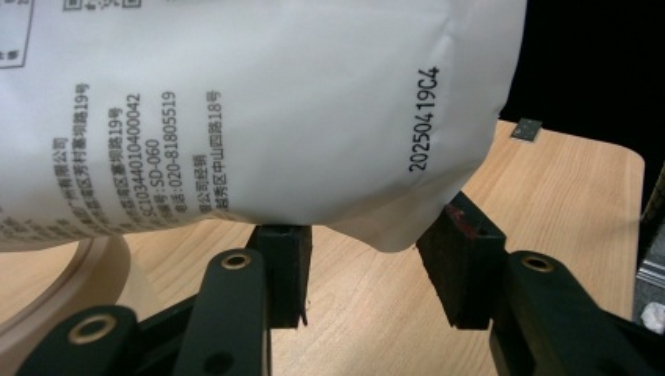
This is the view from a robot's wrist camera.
Compute the depth difference, the spot at (63, 282) minus the white pouch seen at (259, 110).
A) 6.0 cm
B) 10.5 cm
C) 3.4 cm
Answer: C)
What's the depth to the spot at (52, 82)?
A) 18.4 cm
B) 10.2 cm
C) 33.1 cm
D) 5.7 cm
Answer: D)
Compute the depth of the spot at (396, 353) in camera coordinates.
A) 16.7 cm
B) 47.9 cm
C) 28.3 cm
Answer: A)
Which one is closer up, the spot at (432, 57) or the spot at (532, 235)?
A) the spot at (532, 235)
B) the spot at (432, 57)
Answer: B)
Range to the spot at (615, 218)?
A) 23.6 cm
B) 39.4 cm
C) 109.7 cm
D) 65.7 cm
Answer: A)
depth from camera for the spot at (330, 334)
A) 10.7 cm
B) 17.7 cm
C) 29.3 cm
Answer: B)
